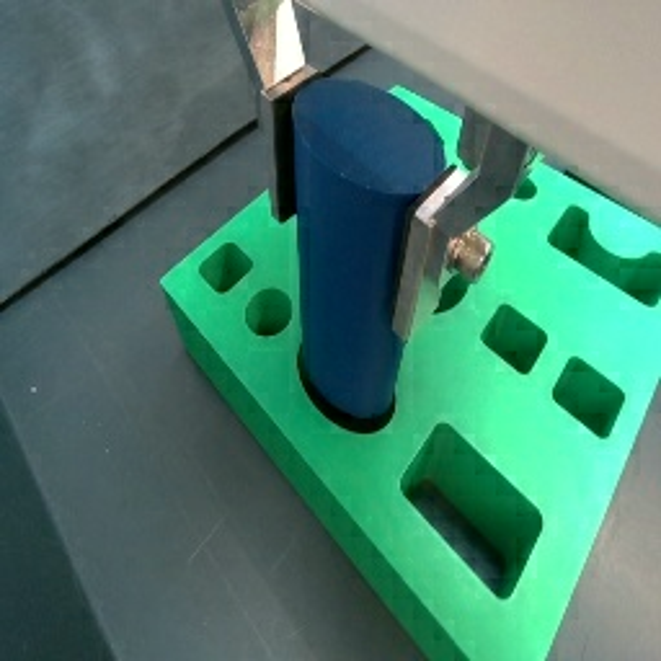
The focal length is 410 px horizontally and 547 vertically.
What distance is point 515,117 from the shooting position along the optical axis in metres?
0.062

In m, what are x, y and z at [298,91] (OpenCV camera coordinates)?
(-0.008, -0.058, 0.130)

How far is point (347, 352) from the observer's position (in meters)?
0.152

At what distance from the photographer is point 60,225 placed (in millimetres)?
314

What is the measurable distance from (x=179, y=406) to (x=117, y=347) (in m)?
0.064

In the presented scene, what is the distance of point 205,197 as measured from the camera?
13.88 inches

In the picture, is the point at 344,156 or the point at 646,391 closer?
the point at 344,156

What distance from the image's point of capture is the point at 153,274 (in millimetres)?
310

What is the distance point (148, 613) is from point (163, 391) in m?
0.099

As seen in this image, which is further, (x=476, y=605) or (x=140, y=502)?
(x=140, y=502)

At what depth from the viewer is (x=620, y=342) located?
0.675ft

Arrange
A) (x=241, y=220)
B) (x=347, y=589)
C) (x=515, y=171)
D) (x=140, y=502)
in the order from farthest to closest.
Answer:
(x=241, y=220), (x=140, y=502), (x=347, y=589), (x=515, y=171)

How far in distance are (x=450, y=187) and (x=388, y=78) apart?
377 mm

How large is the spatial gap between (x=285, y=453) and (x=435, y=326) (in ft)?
0.303

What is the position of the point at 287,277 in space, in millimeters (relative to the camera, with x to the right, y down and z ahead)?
(-20, -24, 236)

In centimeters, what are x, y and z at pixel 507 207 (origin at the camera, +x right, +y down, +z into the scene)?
(11.8, -6.0, 25.7)

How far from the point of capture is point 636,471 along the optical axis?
22.3 cm

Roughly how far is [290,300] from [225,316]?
36 mm

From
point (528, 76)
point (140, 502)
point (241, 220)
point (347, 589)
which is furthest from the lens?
point (241, 220)

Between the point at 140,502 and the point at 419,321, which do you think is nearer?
the point at 419,321

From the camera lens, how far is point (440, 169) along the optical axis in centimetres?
11.6

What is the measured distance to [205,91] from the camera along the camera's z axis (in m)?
0.371

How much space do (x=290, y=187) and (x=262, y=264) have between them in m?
0.101
